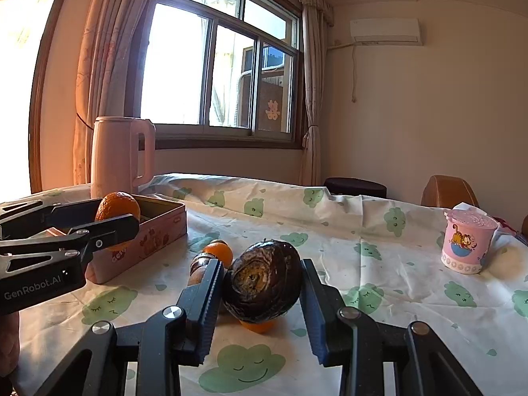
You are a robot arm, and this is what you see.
In a mirrored copy of this image, which would be further left, the pink cartoon cup or the orange seen at (219, 248)? -> The pink cartoon cup
Would you need to add to the pink cartoon cup's x-coordinate to reach the centre's x? -> No
